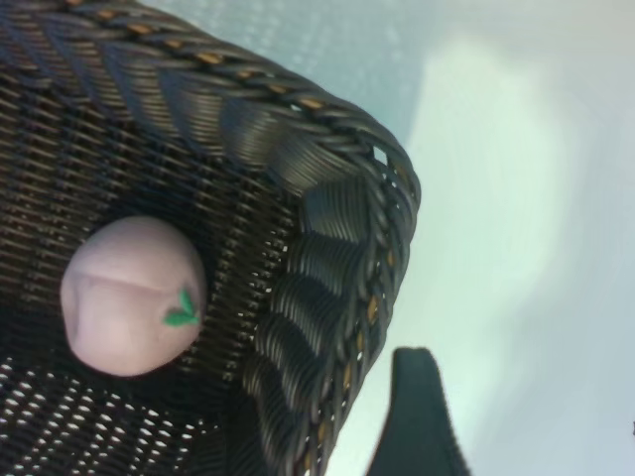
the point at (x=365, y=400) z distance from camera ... 30 cm
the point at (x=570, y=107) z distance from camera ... 26 cm
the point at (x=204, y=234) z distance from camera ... 26 cm
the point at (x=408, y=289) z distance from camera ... 27 cm
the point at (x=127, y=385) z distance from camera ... 28 cm
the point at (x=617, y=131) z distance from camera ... 26 cm
